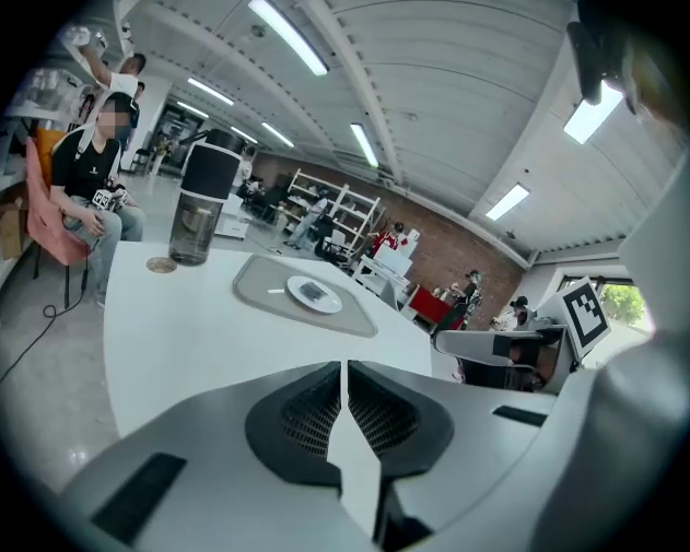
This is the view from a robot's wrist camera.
Measured from the camera, the plate at 329,303 is 43 cm away.
Seen from the camera, point 378,161 lies at a depth of 344 cm.
Comparing point 194,248 with point 431,222, the nearer to the camera is point 194,248.
The distance between the camera and point 404,136 comes out to 225 cm.
The range from the camera to point 315,360 is 25 cm.
Between point 401,174 and point 360,176, the one lying at greater depth is point 360,176.
The actual distance between point 401,174 and the plate at 329,303 is close to 420 cm.
